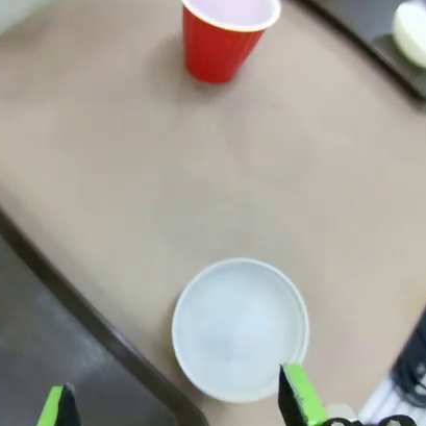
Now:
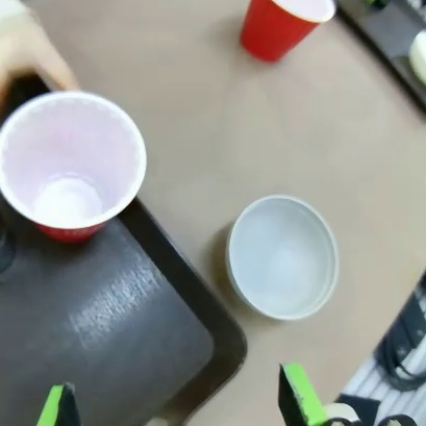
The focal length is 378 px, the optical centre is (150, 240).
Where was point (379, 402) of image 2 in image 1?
out of view
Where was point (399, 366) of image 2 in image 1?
[418, 384]
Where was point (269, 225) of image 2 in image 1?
[226, 289]
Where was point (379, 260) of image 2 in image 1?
[373, 295]
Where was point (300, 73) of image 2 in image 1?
[258, 90]
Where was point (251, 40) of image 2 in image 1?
[194, 64]
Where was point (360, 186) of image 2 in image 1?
[344, 213]
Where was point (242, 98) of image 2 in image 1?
[188, 139]
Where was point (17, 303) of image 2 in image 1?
out of view
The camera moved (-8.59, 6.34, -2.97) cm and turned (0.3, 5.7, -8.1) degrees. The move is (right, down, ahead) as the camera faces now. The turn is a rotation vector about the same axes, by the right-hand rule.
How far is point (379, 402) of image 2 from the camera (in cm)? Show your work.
In image 1: out of view, so can't triangulate
Estimated depth ≈ 50.5 cm
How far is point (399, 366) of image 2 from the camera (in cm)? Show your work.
In image 1: (418, 384)
Lens distortion: too large to triangulate
Estimated depth ≈ 52.3 cm
